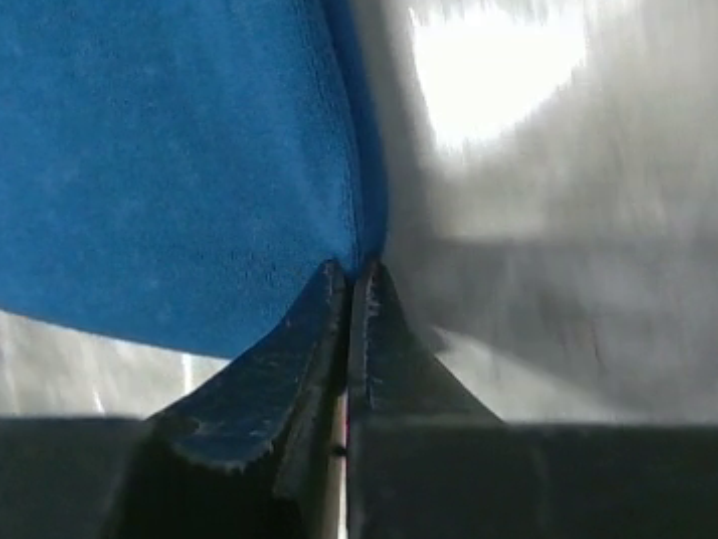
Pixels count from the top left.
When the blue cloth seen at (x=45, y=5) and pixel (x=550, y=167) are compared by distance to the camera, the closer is pixel (x=550, y=167).
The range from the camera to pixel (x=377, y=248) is 14.5 centimeters.
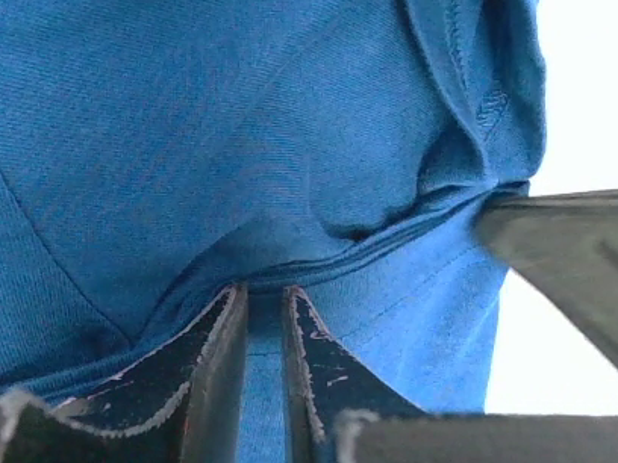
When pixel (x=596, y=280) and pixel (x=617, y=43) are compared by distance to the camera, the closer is pixel (x=596, y=280).
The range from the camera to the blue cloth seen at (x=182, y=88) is 11.7 centimeters.
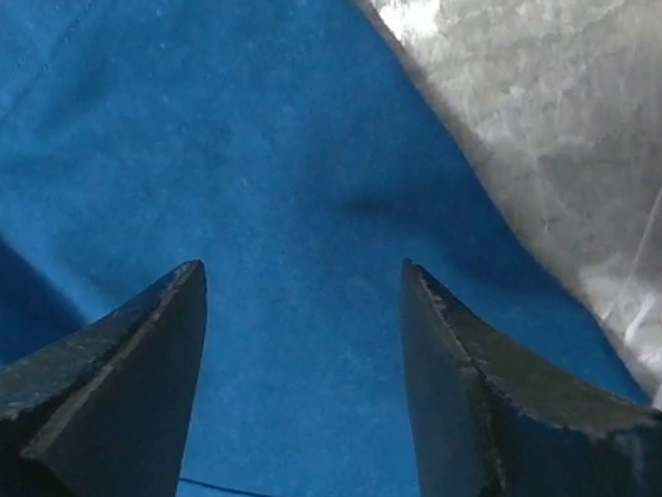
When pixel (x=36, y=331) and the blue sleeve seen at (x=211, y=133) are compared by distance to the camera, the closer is the blue sleeve seen at (x=211, y=133).
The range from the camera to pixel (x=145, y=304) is 11.6 centimeters.
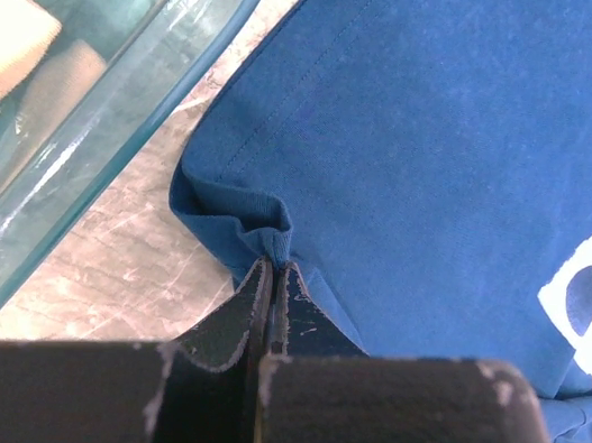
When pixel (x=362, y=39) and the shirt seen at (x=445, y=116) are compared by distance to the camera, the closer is pixel (x=362, y=39).
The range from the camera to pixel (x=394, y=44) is 19.1 centimeters.
